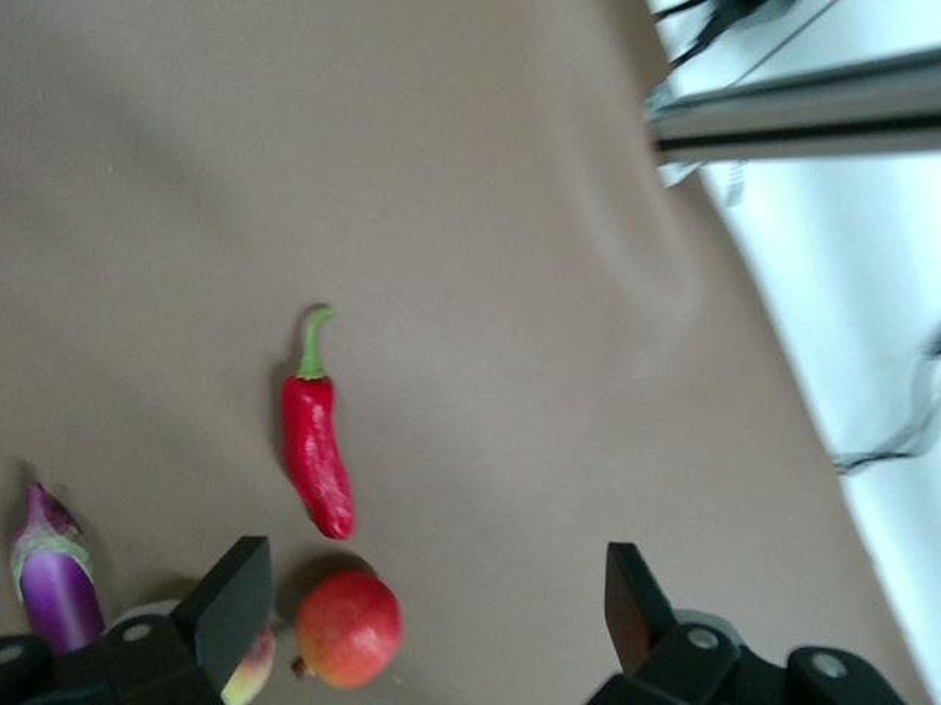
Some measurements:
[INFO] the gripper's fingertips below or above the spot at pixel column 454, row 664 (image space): above
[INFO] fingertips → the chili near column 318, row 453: 24.0 centimeters
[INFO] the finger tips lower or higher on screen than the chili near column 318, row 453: lower
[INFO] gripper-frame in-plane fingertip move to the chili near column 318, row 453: left by 9.6 centimeters; down by 2.1 centimeters
